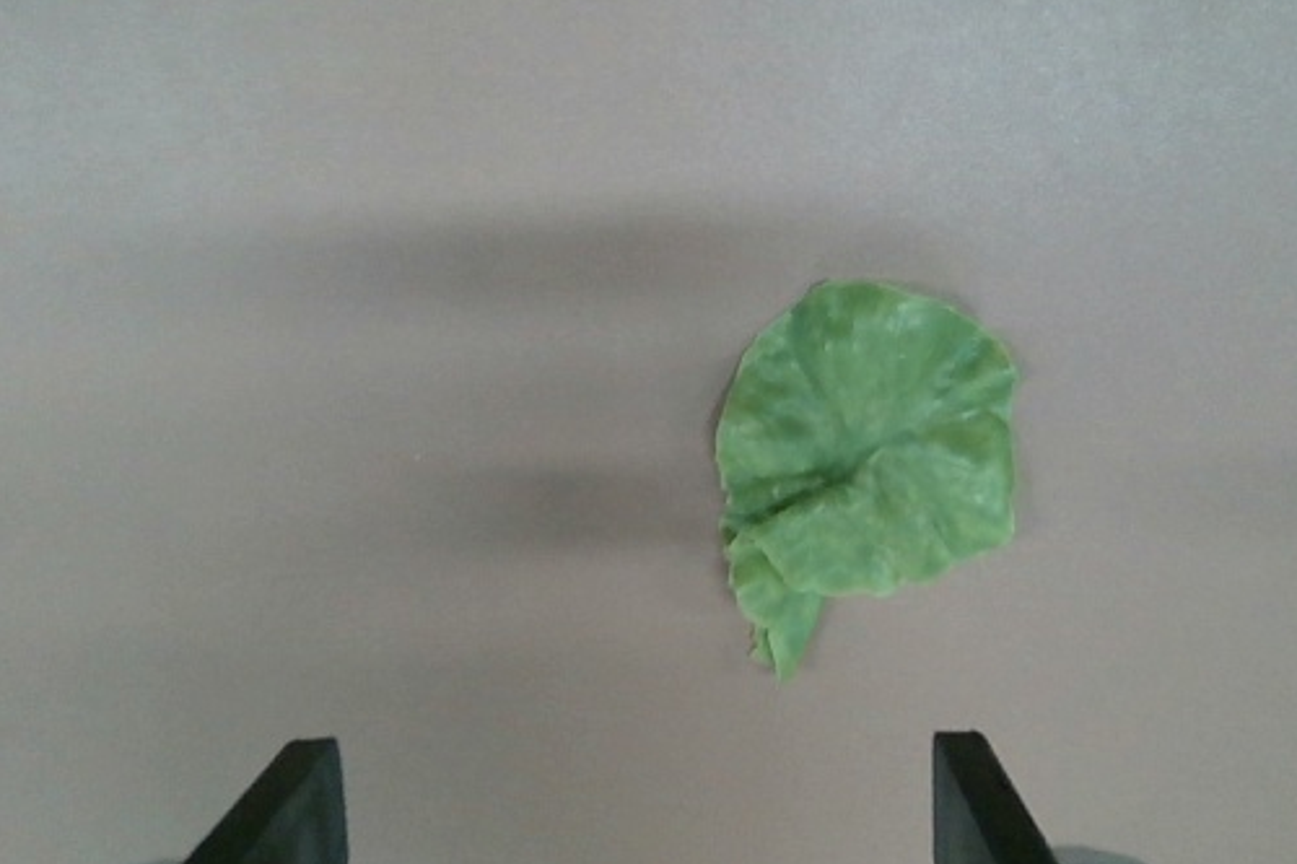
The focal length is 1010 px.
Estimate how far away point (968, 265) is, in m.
0.334
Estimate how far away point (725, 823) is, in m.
0.395
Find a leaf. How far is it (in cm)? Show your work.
Location: (865, 424)
Opposite edges: (724, 530), (1004, 356)
Apparent size = √((1004 − 724)² + (530 − 356)²) = 330 px
True size ≈ 11.5 cm
Depth = focal length × true size / apparent size = 1010 × 11.5 / 330 = 35.2 cm
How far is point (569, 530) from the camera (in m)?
0.372
